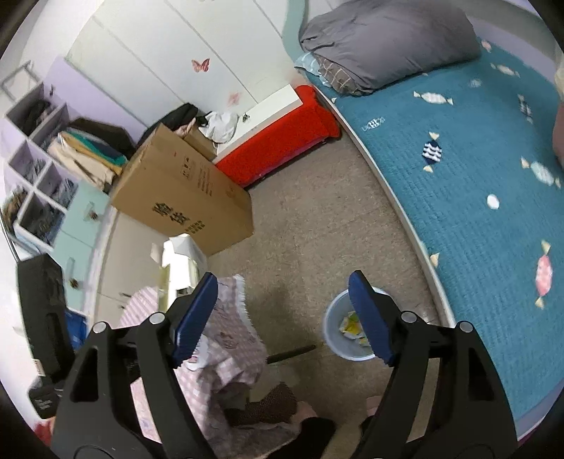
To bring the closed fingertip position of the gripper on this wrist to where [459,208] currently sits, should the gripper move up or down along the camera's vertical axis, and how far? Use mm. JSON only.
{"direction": "up", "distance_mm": 61}

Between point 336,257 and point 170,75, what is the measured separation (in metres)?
1.53

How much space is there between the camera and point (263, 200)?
4.882 feet

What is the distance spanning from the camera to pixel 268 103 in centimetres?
130.4

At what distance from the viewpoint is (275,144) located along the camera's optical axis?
1.30 meters

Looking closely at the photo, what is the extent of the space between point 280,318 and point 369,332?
1056mm

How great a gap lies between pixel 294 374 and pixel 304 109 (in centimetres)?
139.9

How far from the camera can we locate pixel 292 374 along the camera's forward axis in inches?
33.18

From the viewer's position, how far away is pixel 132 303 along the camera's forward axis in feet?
1.76

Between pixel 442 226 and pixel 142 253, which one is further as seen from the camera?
pixel 142 253

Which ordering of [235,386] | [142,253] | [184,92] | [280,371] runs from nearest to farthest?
[235,386], [280,371], [142,253], [184,92]

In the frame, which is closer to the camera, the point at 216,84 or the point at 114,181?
the point at 114,181

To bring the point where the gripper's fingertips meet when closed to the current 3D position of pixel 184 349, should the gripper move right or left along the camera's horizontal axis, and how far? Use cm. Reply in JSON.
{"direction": "left", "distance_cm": 4.0}

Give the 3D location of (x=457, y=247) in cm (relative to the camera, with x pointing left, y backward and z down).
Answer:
(-40.9, -39.2, 7.1)

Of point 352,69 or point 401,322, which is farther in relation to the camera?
point 352,69

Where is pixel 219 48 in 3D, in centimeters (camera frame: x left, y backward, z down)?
(41.8, -102.3, -106.9)

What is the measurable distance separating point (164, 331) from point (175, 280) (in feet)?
0.31

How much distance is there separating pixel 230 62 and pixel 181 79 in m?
0.35

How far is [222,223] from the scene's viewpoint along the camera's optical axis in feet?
4.19

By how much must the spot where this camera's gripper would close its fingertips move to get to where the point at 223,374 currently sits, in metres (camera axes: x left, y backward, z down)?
(0.122, -0.201, 0.270)

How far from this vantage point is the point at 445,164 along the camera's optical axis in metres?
0.49

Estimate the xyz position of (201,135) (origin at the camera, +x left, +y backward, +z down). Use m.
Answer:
(0.546, -1.270, -0.535)

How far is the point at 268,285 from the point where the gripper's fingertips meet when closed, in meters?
1.09

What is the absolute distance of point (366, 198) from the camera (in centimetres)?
107.4

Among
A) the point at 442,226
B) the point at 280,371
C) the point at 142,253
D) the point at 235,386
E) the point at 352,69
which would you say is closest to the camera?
the point at 235,386

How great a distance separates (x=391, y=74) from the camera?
677mm

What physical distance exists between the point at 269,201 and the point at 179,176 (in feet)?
2.10
